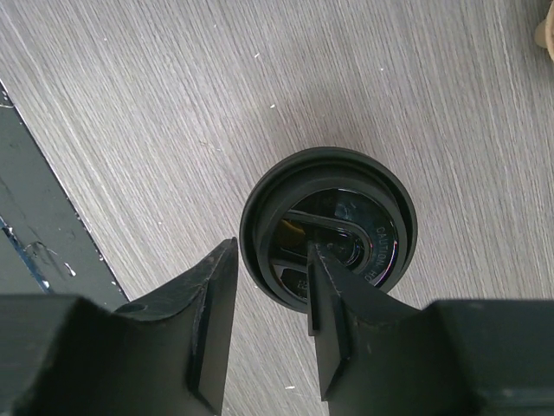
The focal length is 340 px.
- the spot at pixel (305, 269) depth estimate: 0.161 m
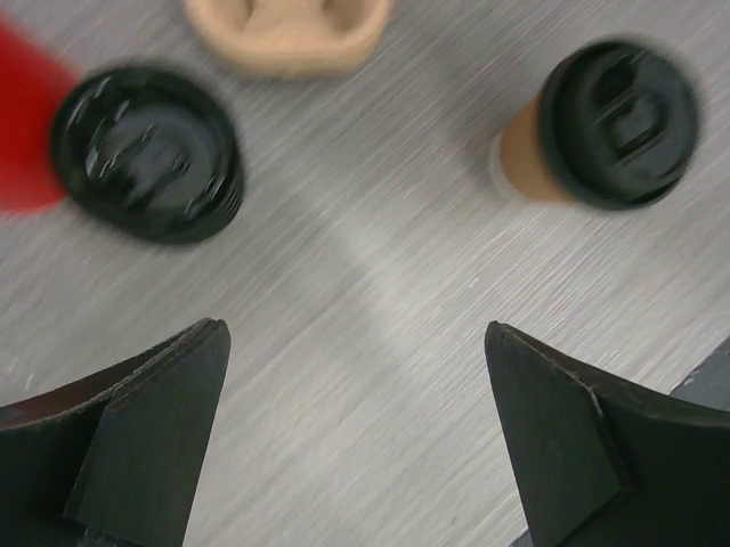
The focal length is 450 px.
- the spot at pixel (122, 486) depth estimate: 0.084 m
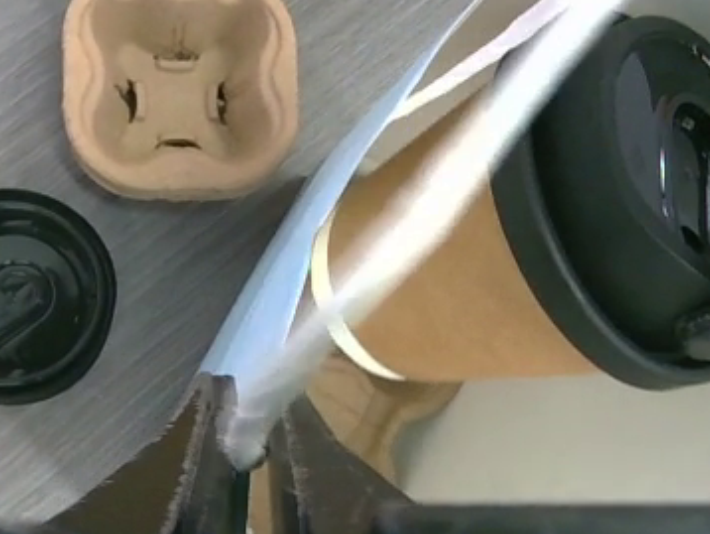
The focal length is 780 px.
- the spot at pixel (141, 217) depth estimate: 0.394 m
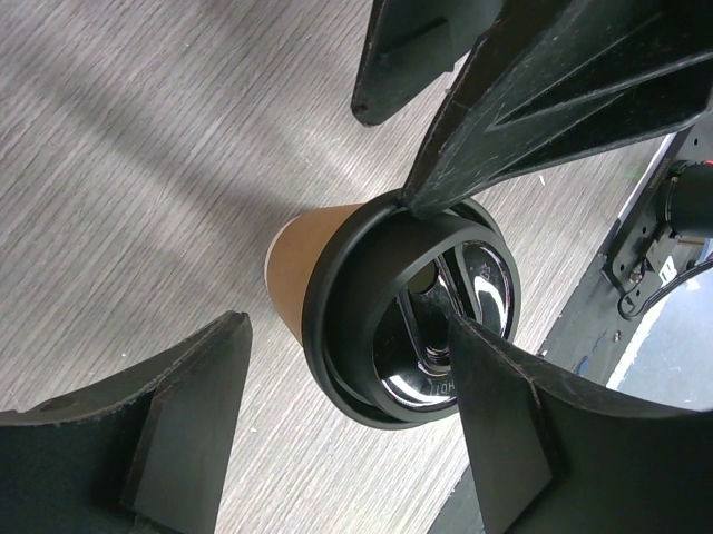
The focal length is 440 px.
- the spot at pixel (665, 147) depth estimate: 0.382 m
